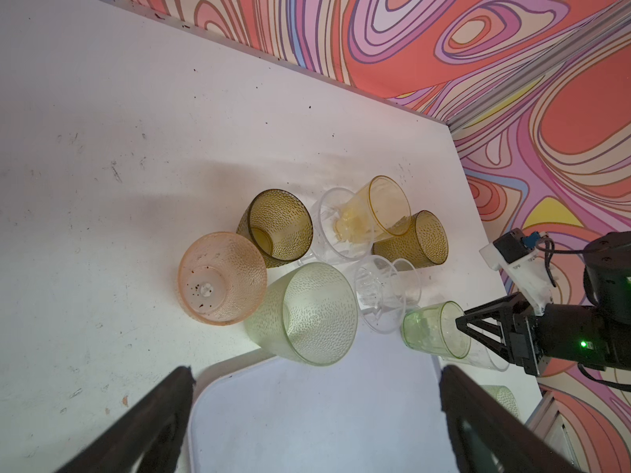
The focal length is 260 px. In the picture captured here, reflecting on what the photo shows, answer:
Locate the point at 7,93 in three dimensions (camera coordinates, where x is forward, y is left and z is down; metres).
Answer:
(0.236, 0.276, -0.120)

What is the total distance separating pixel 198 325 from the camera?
272 mm

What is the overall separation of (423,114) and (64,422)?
868mm

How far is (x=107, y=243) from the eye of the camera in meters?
0.25

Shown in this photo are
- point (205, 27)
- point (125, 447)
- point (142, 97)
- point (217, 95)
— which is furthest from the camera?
point (205, 27)

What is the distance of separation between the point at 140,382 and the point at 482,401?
267mm

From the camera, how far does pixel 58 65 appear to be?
0.26 meters

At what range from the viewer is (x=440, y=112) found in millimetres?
760

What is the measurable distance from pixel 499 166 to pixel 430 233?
515mm

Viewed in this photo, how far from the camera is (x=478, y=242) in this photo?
676mm

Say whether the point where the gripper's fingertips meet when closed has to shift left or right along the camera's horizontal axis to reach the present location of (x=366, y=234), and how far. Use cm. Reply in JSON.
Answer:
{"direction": "right", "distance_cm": 6.5}

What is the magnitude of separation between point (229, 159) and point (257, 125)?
76mm

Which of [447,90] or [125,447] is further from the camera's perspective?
[447,90]

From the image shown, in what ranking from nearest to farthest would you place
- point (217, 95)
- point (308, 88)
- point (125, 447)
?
point (125, 447)
point (217, 95)
point (308, 88)

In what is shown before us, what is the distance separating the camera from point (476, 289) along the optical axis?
23.80 inches

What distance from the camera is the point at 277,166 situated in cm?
38.4

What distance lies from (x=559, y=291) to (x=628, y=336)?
19.59 inches

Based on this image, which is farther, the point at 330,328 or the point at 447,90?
the point at 447,90

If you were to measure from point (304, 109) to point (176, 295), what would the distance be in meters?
0.34

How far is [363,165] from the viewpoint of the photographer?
0.50 meters

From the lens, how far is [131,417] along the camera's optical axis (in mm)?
70

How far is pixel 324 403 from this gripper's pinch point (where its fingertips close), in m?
0.27

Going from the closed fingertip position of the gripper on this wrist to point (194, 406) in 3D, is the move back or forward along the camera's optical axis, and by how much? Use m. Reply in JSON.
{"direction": "forward", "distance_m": 0.151}

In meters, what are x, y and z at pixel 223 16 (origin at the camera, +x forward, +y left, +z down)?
(0.392, 0.137, -0.309)

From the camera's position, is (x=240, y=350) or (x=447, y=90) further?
(x=447, y=90)

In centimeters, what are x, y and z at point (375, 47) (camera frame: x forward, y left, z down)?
(50.8, -11.7, -34.4)

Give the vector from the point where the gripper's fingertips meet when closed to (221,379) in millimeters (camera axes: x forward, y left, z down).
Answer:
(167, 92, 81)
